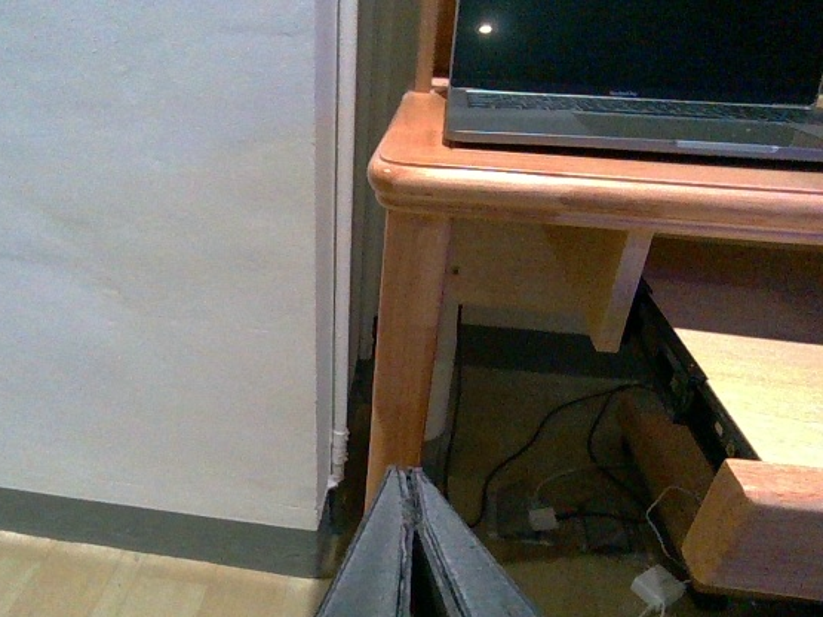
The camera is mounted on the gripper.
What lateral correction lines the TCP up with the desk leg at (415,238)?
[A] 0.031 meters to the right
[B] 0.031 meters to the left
A
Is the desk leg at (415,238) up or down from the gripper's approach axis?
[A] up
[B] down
B
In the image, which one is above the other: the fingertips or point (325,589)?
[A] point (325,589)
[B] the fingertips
B
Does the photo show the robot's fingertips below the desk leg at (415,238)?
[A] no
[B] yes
B
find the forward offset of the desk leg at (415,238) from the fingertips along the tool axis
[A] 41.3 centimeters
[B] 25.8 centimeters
B
